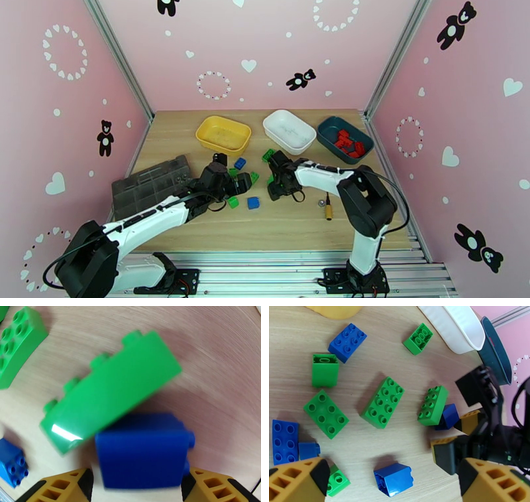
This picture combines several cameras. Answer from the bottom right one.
Is the gap between the fingertips and the blue cube at <393, 479> smaller than 5.8 cm?
no
